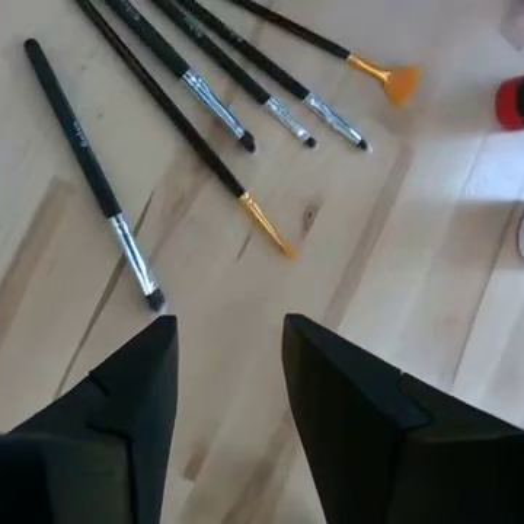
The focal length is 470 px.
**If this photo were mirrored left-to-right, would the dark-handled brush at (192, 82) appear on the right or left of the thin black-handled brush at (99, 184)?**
Left.

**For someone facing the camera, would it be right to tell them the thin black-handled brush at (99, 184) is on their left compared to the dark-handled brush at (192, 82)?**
No.

